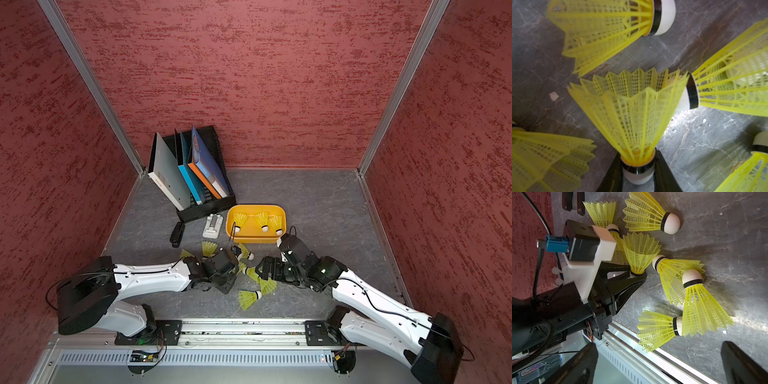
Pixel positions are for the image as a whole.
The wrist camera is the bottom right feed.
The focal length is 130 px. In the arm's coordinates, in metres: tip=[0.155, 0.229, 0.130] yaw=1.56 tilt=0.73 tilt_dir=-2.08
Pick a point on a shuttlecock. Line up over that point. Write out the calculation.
Shuttlecock: at (640, 253)
Going straight down, the gripper lands at: (697, 316)
Error right in the image ≈ -0.105 m
Error up in the image ≈ 0.068 m
Image right, in the arm's axes = (cos(yaw), sin(yaw)) = (cos(1.56), sin(1.56)) = (0.011, 1.000)
Image up, in the arm's axes = (-sin(yaw), cos(yaw)) = (-1.000, 0.011)
Move = error right * image right + error up * image up = -0.105 * (0.011, 1.000) + 0.068 * (-1.000, 0.011) = (-0.069, -0.104) m
Goal = tip + move = (0.155, 0.229) + (-0.069, -0.104) = (0.086, 0.125) m
Length of the move = sqrt((-0.069)^2 + (-0.104)^2) = 0.125 m
Lined up to begin with (within 0.02 m)? 0.125 >= 0.02, so no
